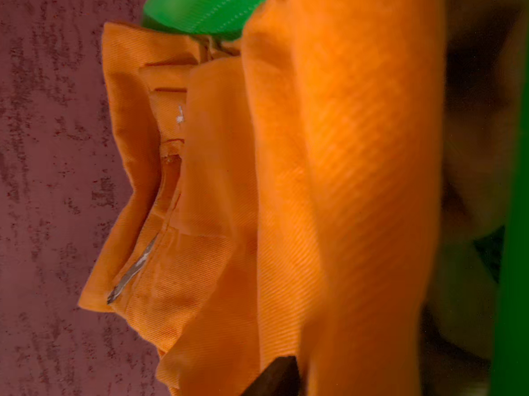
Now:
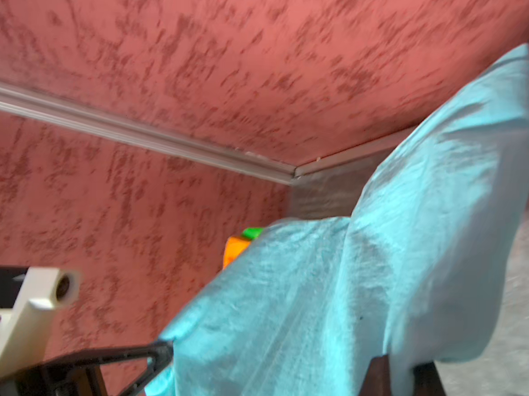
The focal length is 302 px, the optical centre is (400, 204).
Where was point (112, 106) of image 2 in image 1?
out of view
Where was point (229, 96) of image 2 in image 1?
out of view
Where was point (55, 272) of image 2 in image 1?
out of view
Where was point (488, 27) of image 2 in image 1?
out of view
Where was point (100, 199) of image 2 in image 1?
out of view
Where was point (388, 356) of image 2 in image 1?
moved
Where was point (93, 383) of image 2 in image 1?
moved
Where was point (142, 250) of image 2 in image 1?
out of view
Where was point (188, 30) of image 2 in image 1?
out of view
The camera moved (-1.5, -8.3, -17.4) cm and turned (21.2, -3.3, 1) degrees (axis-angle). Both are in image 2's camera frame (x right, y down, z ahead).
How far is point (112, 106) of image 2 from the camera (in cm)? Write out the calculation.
In image 1: out of view, so can't triangulate
Depth ≈ 49.9 cm
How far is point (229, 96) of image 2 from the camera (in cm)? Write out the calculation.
In image 1: out of view, so can't triangulate
Depth ≈ 42.4 cm
